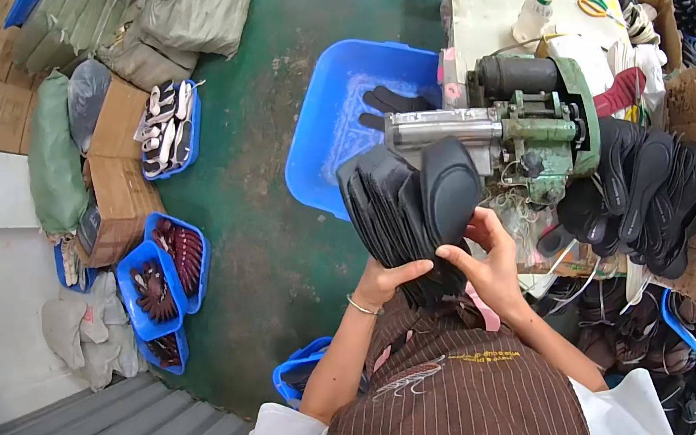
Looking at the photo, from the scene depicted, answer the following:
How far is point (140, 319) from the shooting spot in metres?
1.508

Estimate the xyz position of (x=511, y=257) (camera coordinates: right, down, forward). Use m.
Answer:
(0.180, 0.046, 0.305)

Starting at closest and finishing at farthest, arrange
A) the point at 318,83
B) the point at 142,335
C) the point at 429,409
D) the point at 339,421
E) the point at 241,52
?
the point at 429,409
the point at 339,421
the point at 318,83
the point at 142,335
the point at 241,52

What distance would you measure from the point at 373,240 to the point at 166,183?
1.905 m

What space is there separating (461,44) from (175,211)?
180.9cm

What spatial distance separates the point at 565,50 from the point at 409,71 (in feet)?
1.839

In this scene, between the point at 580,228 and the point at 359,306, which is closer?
the point at 359,306

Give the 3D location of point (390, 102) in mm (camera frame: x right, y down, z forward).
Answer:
(144, -414, 1044)

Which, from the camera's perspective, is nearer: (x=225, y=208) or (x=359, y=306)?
(x=359, y=306)

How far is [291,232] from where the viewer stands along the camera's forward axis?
1574mm

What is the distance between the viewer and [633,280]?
20.59 inches

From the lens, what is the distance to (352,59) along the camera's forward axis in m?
0.974

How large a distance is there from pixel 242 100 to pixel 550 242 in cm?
167.4

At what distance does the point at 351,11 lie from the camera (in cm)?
144.5

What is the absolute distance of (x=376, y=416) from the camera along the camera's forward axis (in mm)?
233

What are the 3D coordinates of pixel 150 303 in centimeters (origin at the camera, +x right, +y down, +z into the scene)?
(-121.8, 51.2, 152.3)

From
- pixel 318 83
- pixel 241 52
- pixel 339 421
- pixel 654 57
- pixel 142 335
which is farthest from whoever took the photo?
pixel 241 52

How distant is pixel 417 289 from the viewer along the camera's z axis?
37.6cm

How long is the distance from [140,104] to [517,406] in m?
2.161

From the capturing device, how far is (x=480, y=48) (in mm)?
662

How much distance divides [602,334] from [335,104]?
151.2 cm

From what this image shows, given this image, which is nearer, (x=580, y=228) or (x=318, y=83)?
(x=580, y=228)

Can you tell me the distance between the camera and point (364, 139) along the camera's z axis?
107.4 cm
